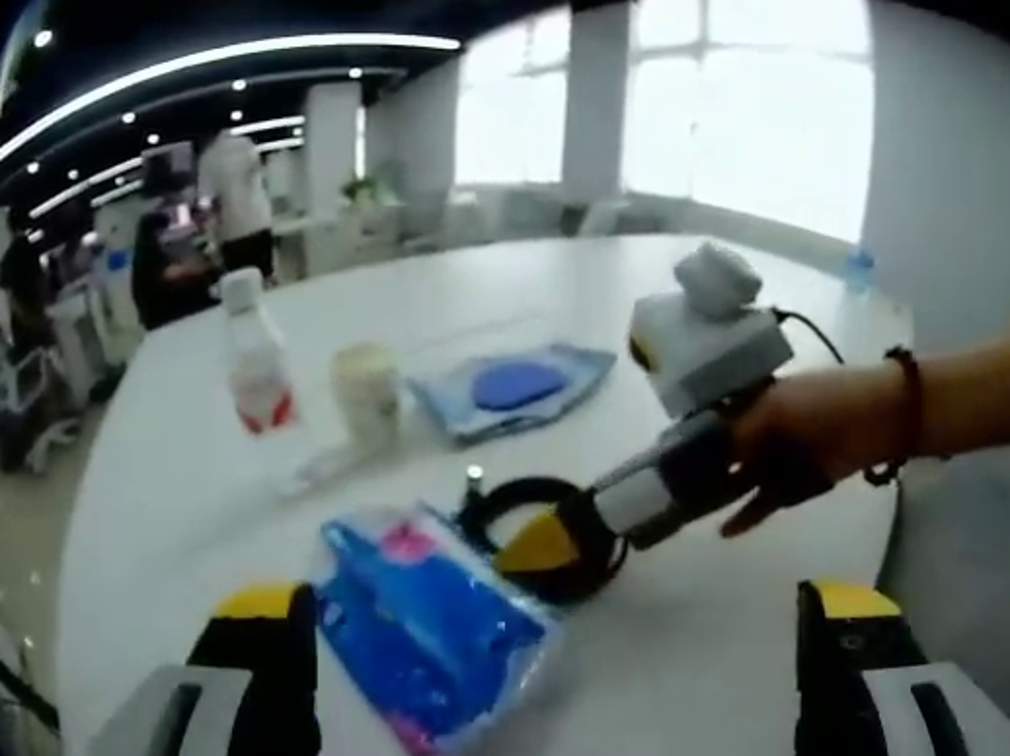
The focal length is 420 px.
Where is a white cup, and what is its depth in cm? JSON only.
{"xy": [365, 369], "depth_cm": 31.9}
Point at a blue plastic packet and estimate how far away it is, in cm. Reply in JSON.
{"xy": [439, 642], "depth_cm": 16.2}
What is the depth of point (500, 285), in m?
0.801
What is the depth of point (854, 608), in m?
0.073
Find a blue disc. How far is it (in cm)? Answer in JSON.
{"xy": [511, 384], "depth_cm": 43.0}
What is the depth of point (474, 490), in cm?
28.8
